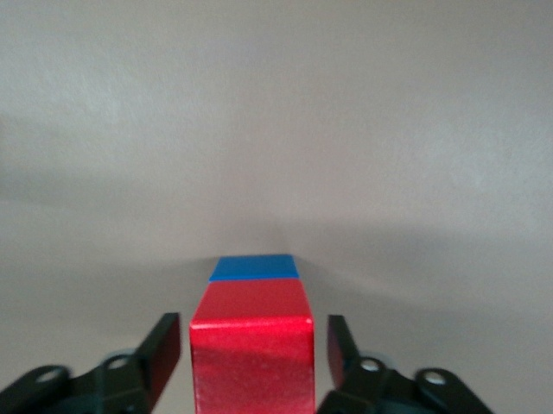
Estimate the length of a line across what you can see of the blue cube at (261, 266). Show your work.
Real size ≈ 4.8 cm
Edges: (214, 269), (296, 265)
Size in the image = √((296 − 214)² + (269 − 265)²) = 82 px
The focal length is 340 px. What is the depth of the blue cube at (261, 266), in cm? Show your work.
Depth = focal length × real size ÷ size in the image = 340 × 4.8 ÷ 82 = 19.9 cm
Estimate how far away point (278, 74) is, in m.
0.21
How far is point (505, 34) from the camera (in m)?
0.22
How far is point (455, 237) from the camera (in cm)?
22.7
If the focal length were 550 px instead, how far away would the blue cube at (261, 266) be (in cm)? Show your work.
Depth = focal length × real size ÷ size in the image = 550 × 4.8 ÷ 82 = 32.2 cm
